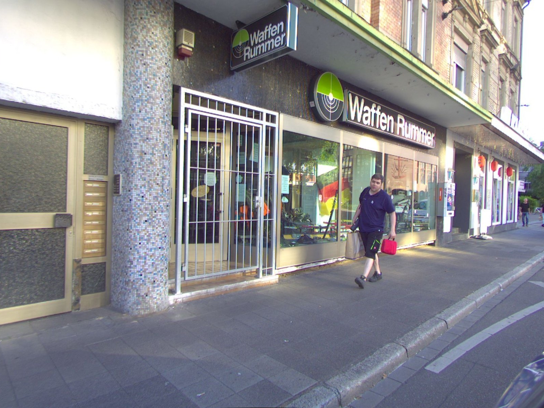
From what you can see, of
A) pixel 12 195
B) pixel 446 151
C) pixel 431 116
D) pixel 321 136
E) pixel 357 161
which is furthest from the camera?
pixel 446 151

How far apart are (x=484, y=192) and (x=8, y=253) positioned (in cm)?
1627

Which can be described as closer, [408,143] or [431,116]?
[408,143]

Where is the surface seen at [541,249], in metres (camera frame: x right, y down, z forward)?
(8.24, 1.33, 10.55)

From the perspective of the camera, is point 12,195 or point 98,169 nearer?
point 12,195

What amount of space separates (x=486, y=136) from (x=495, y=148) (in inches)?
118

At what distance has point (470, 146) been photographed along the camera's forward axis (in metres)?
12.7

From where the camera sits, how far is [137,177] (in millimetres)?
3820

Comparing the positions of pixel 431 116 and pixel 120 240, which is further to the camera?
pixel 431 116

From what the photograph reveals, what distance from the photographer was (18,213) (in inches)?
138

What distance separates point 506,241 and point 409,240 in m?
5.38

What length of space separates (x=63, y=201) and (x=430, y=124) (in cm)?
883

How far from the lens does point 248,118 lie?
16.4 ft

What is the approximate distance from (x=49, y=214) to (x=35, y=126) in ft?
3.06

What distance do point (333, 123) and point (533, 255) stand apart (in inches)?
278

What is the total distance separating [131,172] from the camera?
3837 mm

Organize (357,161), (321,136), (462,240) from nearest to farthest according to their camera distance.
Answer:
(321,136) < (357,161) < (462,240)

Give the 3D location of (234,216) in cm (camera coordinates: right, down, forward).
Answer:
(-66, 20, 595)

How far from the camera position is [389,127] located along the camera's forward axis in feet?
25.4

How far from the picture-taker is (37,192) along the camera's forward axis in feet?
11.9

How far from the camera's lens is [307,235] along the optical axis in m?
6.78

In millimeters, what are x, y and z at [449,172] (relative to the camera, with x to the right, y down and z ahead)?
(5894, -1003, 11328)

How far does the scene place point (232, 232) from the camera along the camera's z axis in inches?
234
